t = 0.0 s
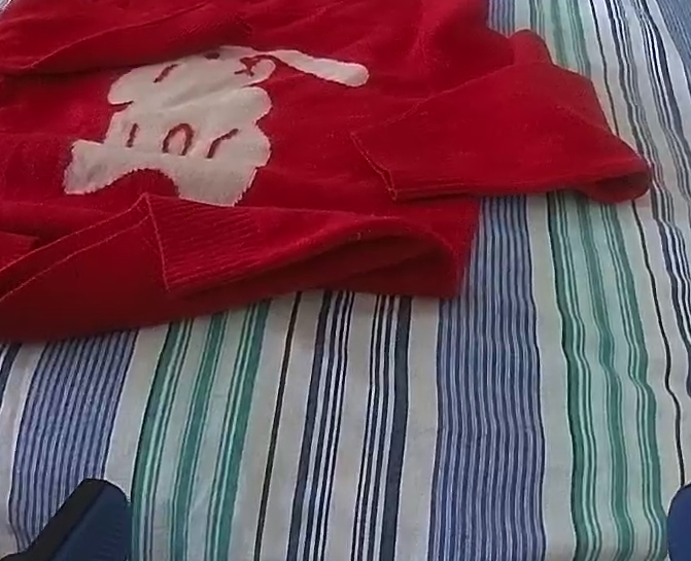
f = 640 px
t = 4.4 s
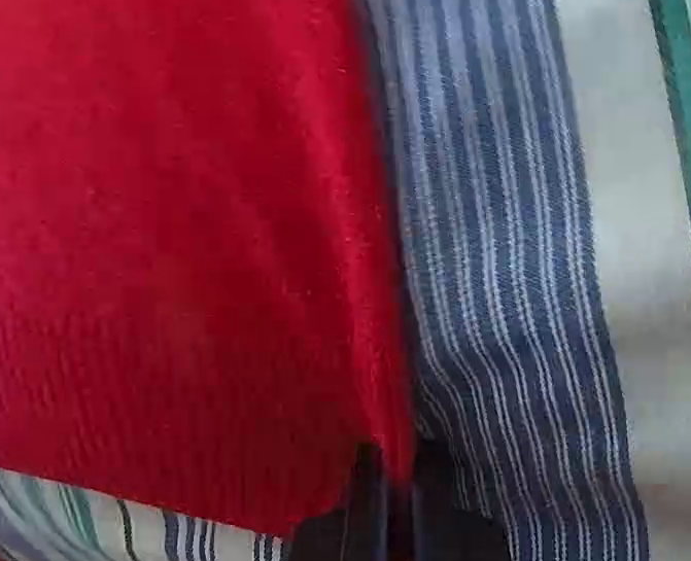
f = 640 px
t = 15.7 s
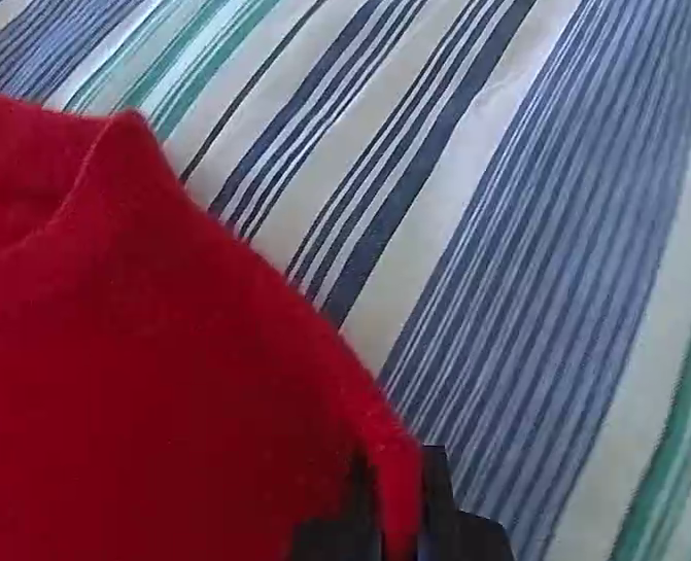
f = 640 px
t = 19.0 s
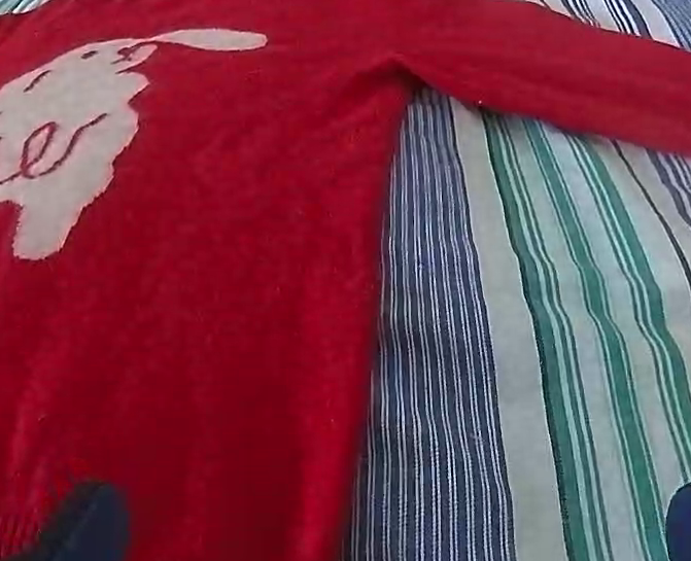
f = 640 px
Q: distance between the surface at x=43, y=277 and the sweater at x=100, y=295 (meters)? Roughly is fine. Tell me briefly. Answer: Looks like 0.03m.
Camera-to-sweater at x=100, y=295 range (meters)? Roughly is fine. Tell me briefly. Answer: Close to 0.22m.
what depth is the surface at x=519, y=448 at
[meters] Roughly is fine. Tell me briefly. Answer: Looks like 0.18m.
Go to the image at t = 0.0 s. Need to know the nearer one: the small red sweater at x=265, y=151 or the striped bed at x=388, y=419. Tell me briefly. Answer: The striped bed is the nearer one.
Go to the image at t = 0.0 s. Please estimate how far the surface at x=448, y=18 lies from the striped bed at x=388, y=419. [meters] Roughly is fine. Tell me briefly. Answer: About 0.32m.
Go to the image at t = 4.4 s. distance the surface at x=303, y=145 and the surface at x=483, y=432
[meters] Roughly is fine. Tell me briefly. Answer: Estimated: 0.06m.
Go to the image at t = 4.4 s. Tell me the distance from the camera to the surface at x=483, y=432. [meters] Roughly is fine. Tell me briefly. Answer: Roughly 0.11m from the viewpoint.
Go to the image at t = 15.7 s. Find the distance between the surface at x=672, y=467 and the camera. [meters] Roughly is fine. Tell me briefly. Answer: That's 0.13m.
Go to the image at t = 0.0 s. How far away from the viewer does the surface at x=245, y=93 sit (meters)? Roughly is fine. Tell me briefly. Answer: It's 0.43m away.
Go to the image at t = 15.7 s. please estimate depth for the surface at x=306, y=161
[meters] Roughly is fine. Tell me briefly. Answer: Its depth is about 0.17m.
